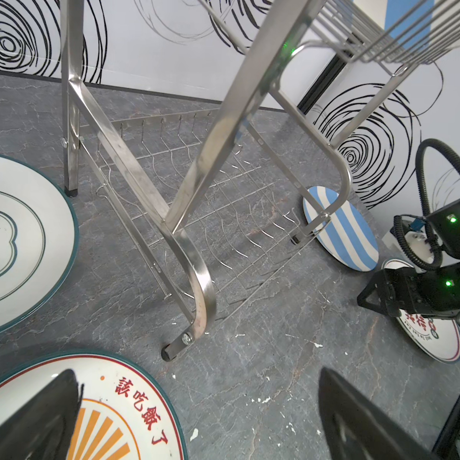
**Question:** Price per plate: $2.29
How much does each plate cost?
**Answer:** Each plate costs $2.29.

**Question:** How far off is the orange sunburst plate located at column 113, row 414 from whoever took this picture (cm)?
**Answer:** 24.0 cm

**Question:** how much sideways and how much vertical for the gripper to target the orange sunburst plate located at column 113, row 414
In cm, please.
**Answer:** Left: 7.9 cm, down: 16.1 cm

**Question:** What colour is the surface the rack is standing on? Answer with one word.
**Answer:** Grey

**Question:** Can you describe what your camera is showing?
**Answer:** A metal wire rack stands on a grey marbled surface with several decorated round plates around it, and a black robotic arm or gripper with green lights is at the right.

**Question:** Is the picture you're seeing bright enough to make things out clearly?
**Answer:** Yes, it's well lit.

